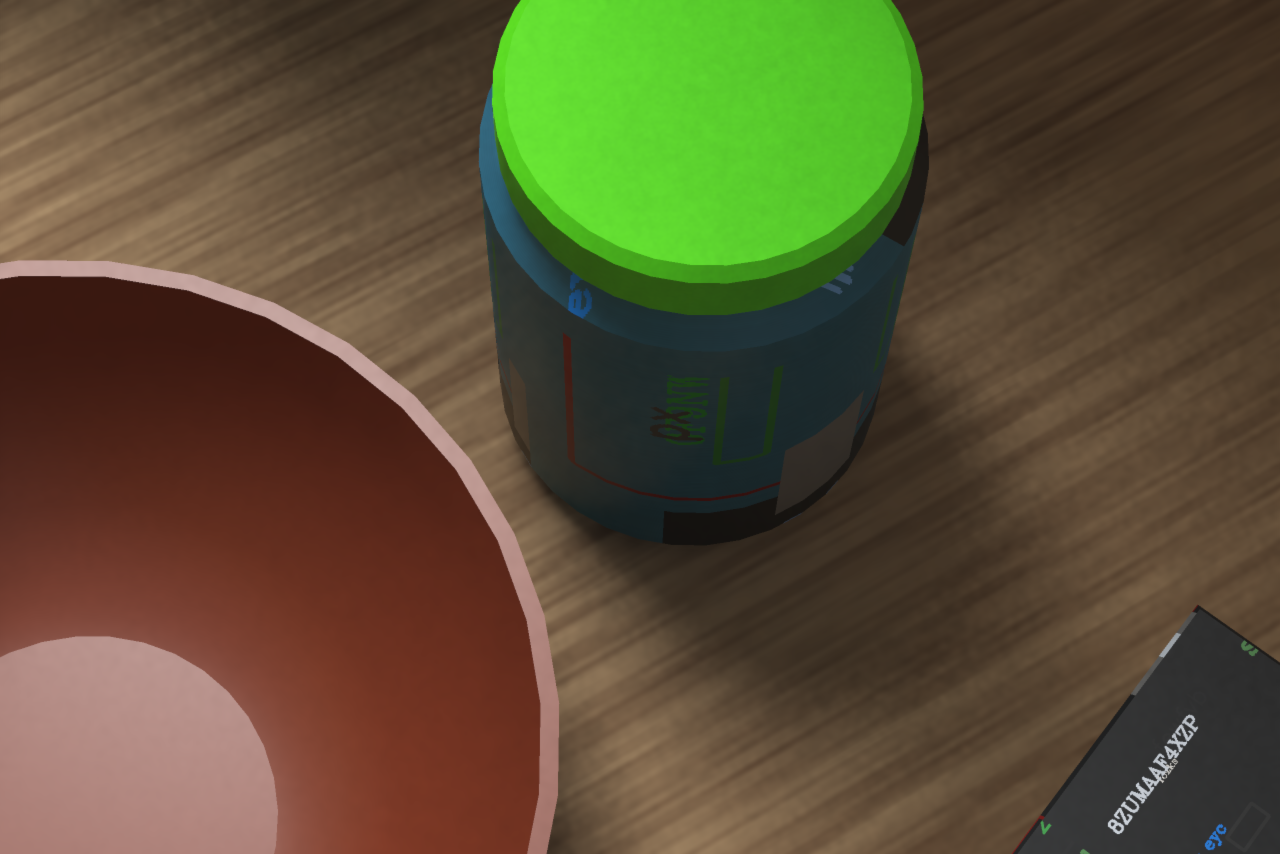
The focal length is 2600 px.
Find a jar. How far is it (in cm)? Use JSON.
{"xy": [698, 249], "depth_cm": 38.7}
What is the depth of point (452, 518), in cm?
44.1
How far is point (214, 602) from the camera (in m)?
0.476
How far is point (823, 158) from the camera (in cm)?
39.3
